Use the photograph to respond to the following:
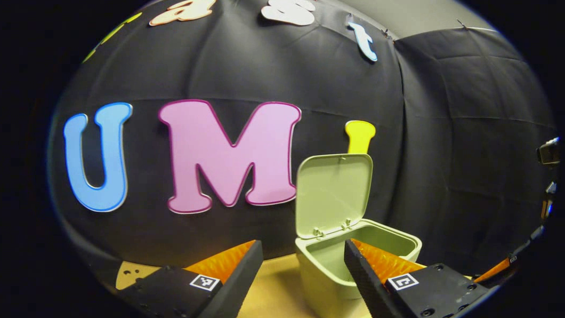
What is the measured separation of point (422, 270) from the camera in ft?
0.17

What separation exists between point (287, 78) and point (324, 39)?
266mm

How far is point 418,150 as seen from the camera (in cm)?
71.6

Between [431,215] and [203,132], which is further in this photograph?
[431,215]

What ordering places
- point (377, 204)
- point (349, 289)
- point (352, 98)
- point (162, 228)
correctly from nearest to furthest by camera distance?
point (349, 289) → point (162, 228) → point (352, 98) → point (377, 204)

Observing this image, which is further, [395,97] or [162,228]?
[395,97]

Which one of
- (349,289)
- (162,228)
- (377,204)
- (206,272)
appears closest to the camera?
(206,272)

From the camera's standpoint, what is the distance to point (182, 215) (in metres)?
0.38

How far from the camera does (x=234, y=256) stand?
0.350ft

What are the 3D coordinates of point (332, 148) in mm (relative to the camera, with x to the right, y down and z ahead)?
(161, -41, 535)

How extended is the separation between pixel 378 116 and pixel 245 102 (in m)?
0.55

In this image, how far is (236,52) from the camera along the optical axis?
1.213 feet

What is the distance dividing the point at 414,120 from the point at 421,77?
0.34 metres

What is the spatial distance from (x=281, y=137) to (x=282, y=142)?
1.4 centimetres

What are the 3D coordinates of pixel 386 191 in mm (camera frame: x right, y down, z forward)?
(531, 188, 742)

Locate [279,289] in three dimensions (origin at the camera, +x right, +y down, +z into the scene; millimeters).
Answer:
(-27, 467, 389)

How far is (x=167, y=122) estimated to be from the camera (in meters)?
0.33

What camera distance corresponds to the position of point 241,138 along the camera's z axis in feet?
1.36

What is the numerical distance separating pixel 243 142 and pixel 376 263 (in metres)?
0.39

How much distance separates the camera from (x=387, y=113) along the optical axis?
2.154 feet

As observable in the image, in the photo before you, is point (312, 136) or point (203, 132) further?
point (312, 136)

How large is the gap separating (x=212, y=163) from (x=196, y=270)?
340mm

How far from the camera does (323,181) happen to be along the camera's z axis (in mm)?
325
